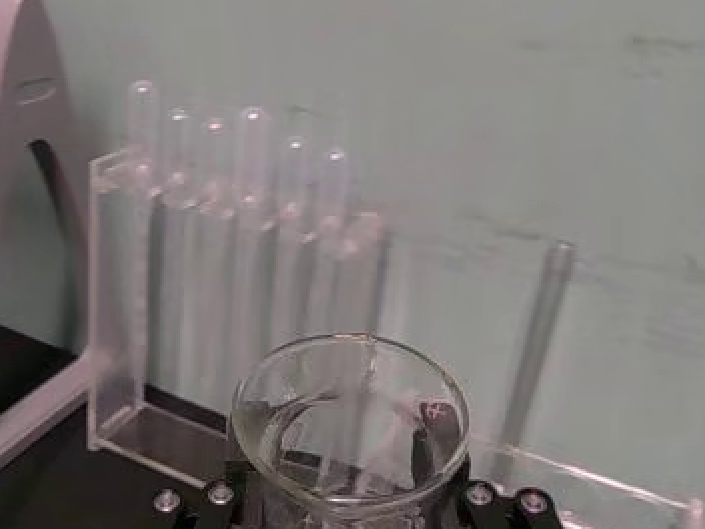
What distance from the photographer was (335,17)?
40.5 centimetres

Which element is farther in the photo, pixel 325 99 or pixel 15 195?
pixel 15 195

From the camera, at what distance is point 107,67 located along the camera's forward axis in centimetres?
47.6

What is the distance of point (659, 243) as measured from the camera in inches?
15.18

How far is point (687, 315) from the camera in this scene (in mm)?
394

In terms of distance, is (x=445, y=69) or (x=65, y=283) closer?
(x=445, y=69)

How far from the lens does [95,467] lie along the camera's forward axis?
0.473 meters

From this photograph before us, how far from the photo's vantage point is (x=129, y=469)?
1.557ft

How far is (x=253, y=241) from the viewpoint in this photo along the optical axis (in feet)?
1.523

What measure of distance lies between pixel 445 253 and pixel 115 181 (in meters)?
0.183

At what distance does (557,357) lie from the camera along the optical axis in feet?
1.409

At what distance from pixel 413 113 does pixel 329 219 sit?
7.3 centimetres

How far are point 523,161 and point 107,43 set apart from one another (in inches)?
10.31

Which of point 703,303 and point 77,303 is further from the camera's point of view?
point 77,303

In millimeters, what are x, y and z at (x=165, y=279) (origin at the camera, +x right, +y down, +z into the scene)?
(-119, 9, 498)

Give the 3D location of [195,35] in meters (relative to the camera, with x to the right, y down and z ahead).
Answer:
(-0.091, -0.133, 0.443)

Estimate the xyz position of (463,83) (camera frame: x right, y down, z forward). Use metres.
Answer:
(0.055, -0.091, 0.392)

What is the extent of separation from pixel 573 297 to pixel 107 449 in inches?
11.42

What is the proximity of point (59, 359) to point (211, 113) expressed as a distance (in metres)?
0.232

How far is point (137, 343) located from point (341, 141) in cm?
18.4

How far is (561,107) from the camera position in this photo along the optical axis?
0.379 m
